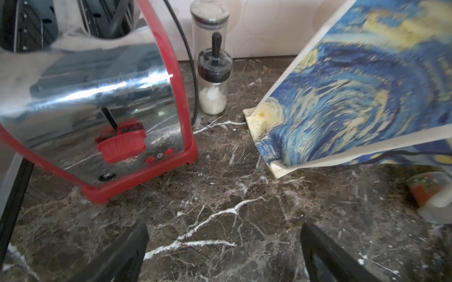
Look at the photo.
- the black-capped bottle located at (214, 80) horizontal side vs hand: left
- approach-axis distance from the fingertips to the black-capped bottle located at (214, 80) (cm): 23
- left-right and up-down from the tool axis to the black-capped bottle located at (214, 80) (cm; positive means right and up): (-2, 5)
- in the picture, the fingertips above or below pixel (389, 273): above
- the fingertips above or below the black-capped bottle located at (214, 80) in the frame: below
